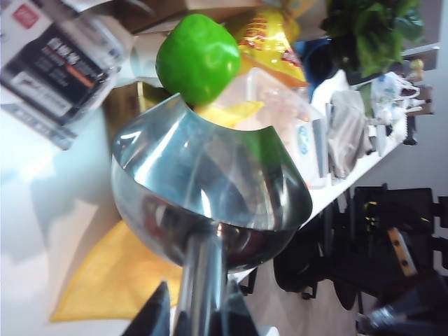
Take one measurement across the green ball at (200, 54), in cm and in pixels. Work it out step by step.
Real size ≈ 7.8 cm
Opposite edges: (169, 92), (224, 28)
Size in the image = √((224 − 169)² + (92 − 28)²) = 84 px
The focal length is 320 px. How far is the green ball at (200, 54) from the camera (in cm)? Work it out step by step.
Distance from the camera = focal length × real size / size in the image = 320 × 7.8 / 84 = 29.7 cm
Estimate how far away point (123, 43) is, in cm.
32.5
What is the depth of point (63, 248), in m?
0.27
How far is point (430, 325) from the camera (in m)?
0.25
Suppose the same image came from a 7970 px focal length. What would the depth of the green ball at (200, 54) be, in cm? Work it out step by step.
Distance from the camera = focal length × real size / size in the image = 7970 × 7.8 / 84 = 740.1 cm
